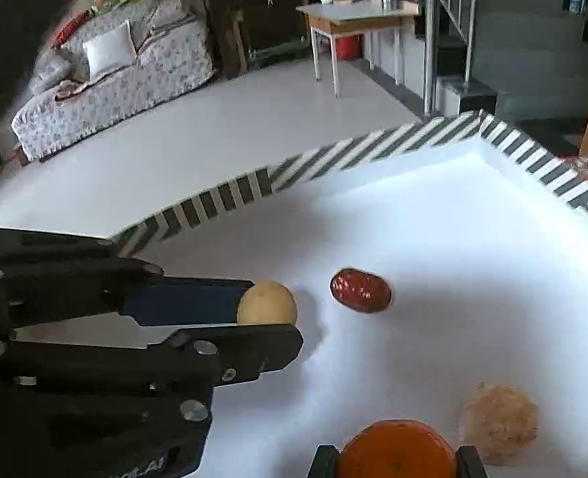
From the look of it, the spot at pixel (318, 37) is 2.40 m from the camera.
From the look of it, the spot at pixel (115, 66) is 2.80 m from the camera.
From the look of it, the spot at pixel (68, 189) is 2.27 m from the camera.
From the look of it, the spot at pixel (496, 93) is 1.79 m from the camera.
From the look of it, the spot at pixel (221, 213) is 0.23 m from the camera.
From the look of it, the spot at pixel (557, 313) is 0.16 m from the camera.
Looking through the camera, the spot at pixel (190, 181) is about 1.87 m away.
Going straight from the spot at pixel (115, 66) to the spot at pixel (68, 189) covers 1.14 m.
